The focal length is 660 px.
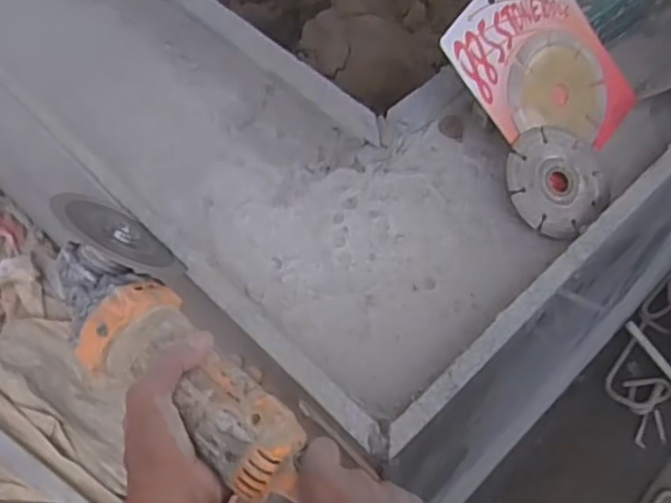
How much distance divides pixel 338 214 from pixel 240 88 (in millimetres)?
180

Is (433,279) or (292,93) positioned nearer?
(433,279)

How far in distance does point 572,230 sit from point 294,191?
244 mm

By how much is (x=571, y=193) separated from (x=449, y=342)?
17.1 cm

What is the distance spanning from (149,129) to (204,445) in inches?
12.99

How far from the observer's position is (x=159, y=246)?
52.6cm

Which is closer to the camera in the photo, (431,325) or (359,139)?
(431,325)

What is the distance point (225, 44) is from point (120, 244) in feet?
0.949

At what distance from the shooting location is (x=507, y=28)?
1.803ft

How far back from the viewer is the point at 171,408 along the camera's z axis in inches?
17.14

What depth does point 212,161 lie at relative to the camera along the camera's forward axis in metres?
0.622

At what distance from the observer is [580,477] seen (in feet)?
4.397

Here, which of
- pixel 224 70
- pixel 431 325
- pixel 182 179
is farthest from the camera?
pixel 224 70

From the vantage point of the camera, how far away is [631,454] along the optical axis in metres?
1.300

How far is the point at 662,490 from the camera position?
1238mm

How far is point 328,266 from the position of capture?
55.9 centimetres

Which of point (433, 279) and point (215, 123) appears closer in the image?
point (433, 279)

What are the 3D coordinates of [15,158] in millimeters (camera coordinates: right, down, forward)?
(-758, -218, 1615)

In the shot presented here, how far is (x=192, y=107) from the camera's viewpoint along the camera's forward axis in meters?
0.657

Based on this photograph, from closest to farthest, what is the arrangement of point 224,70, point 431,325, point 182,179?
point 431,325
point 182,179
point 224,70

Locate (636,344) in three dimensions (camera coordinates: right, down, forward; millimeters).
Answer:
(638, 197, 1364)

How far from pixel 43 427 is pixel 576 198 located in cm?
103.8

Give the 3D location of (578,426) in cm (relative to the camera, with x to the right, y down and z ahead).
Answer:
(52.5, 37.6, 138.3)
